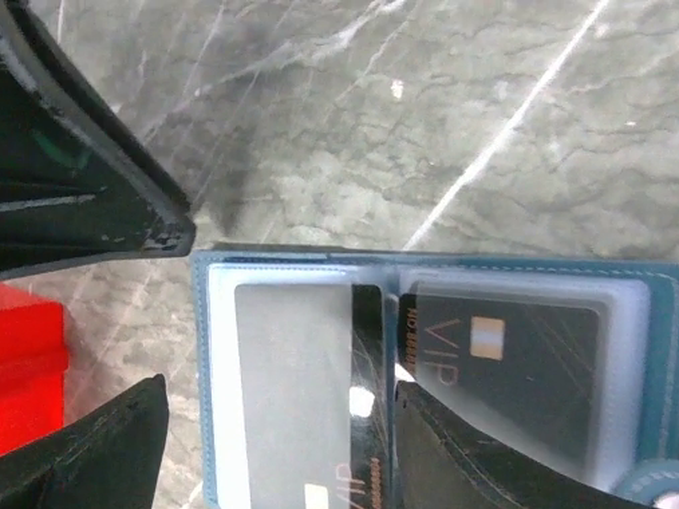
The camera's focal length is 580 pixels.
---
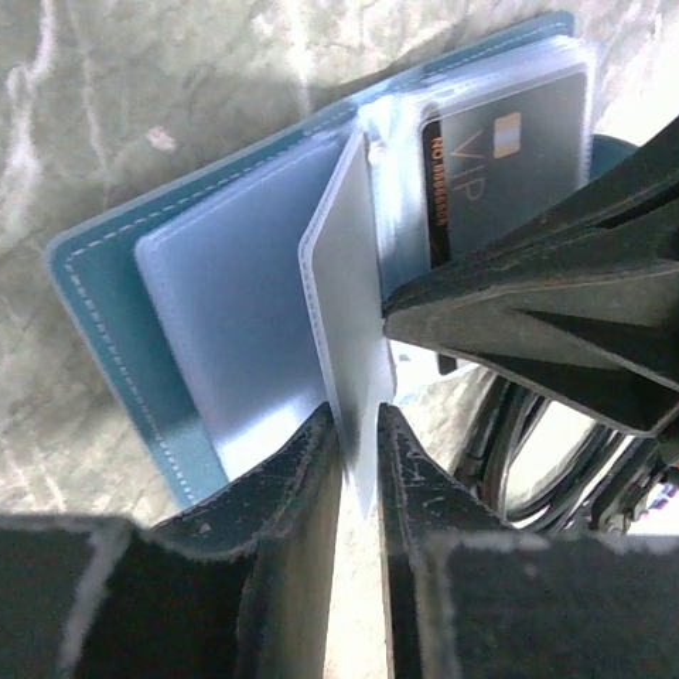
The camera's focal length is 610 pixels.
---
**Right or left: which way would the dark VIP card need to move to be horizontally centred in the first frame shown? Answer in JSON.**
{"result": "left"}

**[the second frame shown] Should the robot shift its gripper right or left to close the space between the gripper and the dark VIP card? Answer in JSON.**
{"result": "right"}

